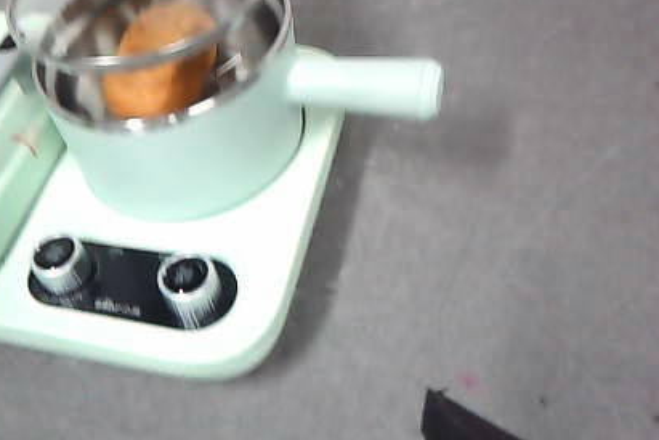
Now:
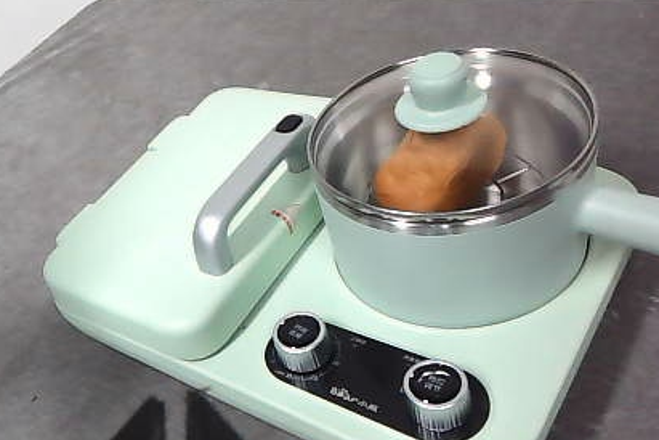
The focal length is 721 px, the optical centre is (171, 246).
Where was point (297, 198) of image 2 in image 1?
[34, 118]
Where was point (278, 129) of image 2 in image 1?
[0, 49]
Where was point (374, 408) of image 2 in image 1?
[138, 313]
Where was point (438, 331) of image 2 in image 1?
[184, 224]
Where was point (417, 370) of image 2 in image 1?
[168, 267]
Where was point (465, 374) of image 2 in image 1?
[212, 262]
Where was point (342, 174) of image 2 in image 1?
[73, 88]
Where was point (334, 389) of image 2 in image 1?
[98, 303]
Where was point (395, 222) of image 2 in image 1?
[126, 125]
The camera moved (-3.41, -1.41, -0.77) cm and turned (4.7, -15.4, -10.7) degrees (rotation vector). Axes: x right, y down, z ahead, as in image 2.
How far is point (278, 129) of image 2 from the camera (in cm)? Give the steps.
Same point in image 1: (0, 49)
Lens distortion: small
Corrected for the turn = (0, 49) rotated by (-4.7, 15.4, 10.7) degrees = (230, 105)
Parallax in x = 230 − 278 = -48 px
Pixels from centre = 230 − 171 = 59 px
Depth = (focal length × move right − pixels from centre × move ahead) ÷ parallax = (721 × (-3.41) − 59 × (-0.77)) ÷ (-48) = (-2458.61 − (-45.43)) ÷ (-48) = -2413.18 ÷ (-48) = 50.3 cm
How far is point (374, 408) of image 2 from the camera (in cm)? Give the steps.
Same point in image 1: (138, 313)
Lens distortion: small
Corrected for the turn = (138, 313) rotated by (-4.7, 15.4, 10.7) degrees = (316, 386)
Parallax in x = 316 − 374 = -58 px
Pixels from centre = 316 − 171 = 145 px
Depth = (focal length × move right − pixels from centre × move ahead) ÷ parallax = (721 × (-3.41) − 145 × (-0.77)) ÷ (-58) = (-2458.61 − (-111.65)) ÷ (-58) = -2346.96 ÷ (-58) = 40.5 cm
